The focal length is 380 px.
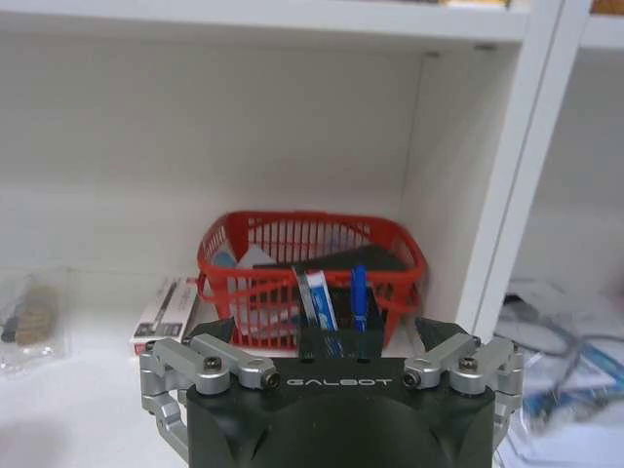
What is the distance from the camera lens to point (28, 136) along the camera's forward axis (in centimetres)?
50.6

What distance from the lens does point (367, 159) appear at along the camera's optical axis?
52.1 centimetres

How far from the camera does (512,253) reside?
0.314m

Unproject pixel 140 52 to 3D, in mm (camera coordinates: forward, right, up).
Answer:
(464, -205, 226)

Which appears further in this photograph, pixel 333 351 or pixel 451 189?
pixel 451 189

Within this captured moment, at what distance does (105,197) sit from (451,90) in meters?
0.469

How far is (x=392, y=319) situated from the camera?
42.4 centimetres

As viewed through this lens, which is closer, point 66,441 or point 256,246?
point 66,441

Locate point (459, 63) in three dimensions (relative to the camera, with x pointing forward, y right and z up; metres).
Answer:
(0.357, 0.143, 0.163)

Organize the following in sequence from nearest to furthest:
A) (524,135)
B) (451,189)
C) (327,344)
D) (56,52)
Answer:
1. (524,135)
2. (327,344)
3. (451,189)
4. (56,52)

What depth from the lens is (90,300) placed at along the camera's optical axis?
0.520m

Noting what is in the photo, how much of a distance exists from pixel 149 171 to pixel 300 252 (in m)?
0.239

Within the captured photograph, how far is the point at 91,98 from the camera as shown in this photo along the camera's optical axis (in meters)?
0.487

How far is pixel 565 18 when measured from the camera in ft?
0.806

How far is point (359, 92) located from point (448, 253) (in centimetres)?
24.5

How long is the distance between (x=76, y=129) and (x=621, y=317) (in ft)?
2.644

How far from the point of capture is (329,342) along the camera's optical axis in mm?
315

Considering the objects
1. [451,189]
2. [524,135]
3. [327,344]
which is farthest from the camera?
[451,189]

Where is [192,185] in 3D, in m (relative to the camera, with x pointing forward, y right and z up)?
(0.534, -0.161, 0.071)

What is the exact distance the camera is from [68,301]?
512 mm

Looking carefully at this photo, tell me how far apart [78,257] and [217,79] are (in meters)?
0.346

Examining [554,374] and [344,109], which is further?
[344,109]

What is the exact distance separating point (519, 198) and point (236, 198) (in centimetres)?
36.3
